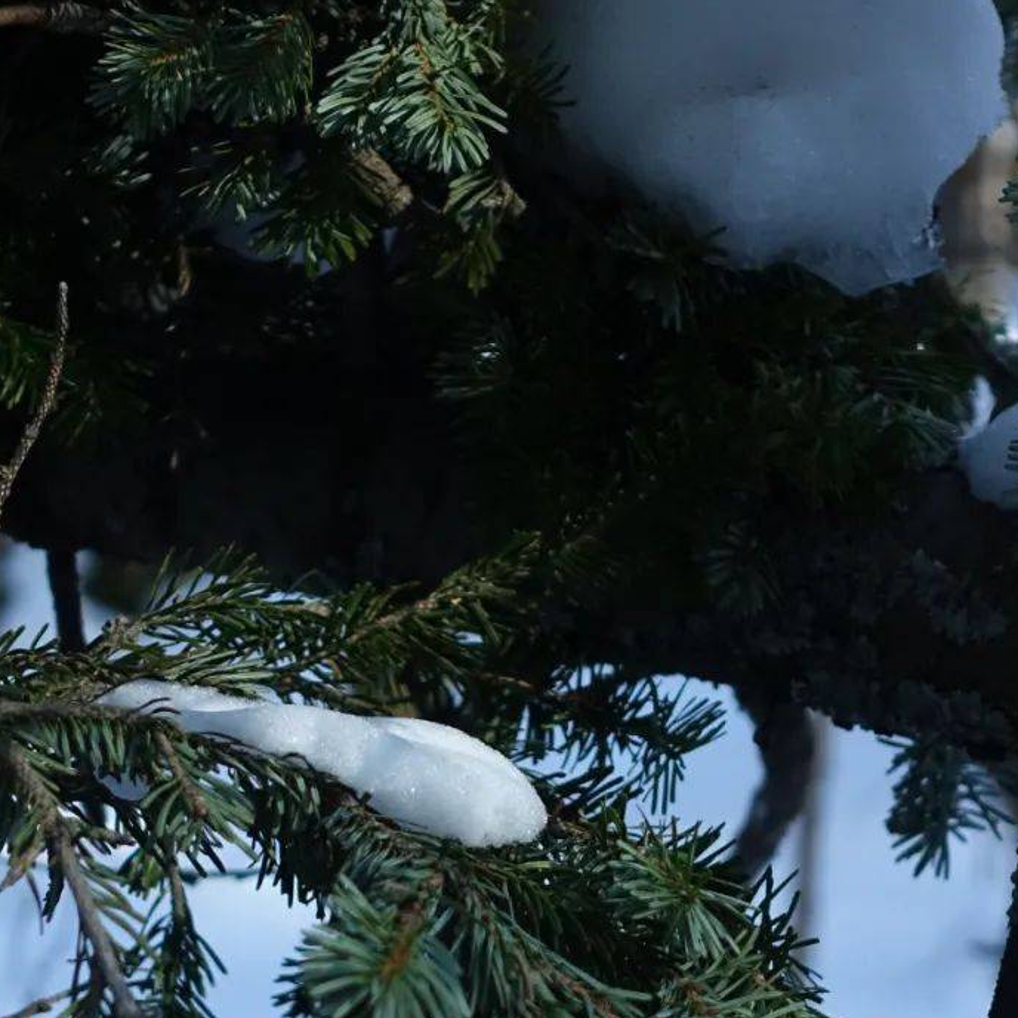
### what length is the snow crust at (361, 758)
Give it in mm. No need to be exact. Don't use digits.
One hundred twenty-two millimetres.

